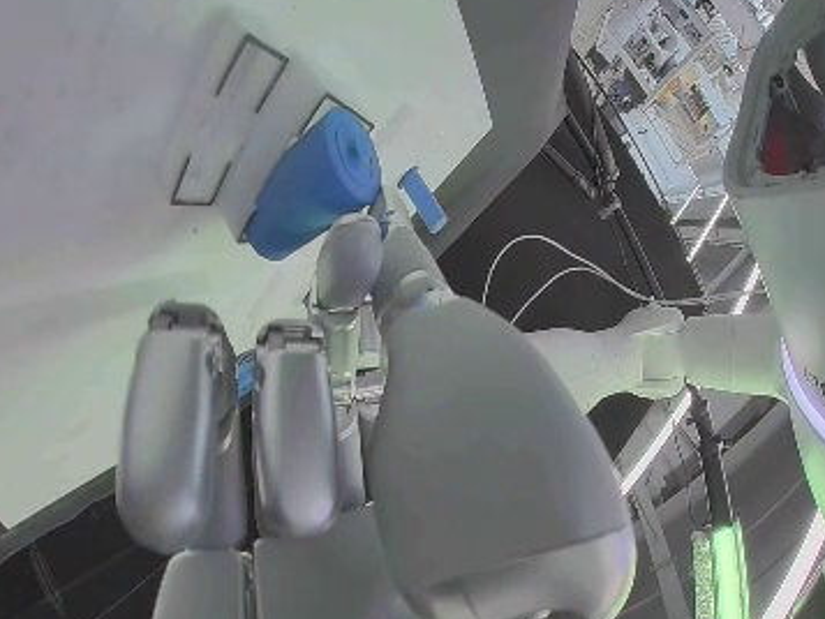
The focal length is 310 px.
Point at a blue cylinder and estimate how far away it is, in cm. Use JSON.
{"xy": [331, 172], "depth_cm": 10.3}
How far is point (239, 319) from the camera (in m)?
0.212
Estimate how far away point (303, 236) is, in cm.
12.1
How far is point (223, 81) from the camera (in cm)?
7.7
